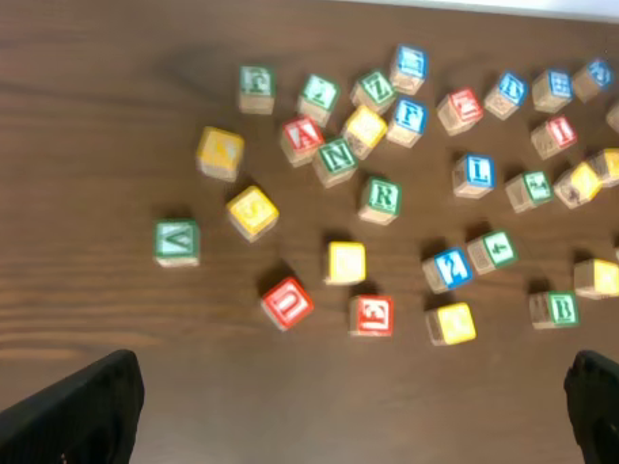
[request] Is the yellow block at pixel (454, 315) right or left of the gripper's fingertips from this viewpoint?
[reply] Right
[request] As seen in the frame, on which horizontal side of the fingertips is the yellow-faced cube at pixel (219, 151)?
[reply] Left
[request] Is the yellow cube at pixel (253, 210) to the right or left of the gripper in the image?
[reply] Left
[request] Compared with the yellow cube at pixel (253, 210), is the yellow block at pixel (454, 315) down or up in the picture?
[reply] Down
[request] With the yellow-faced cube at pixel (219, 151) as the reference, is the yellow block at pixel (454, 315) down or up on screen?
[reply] Down
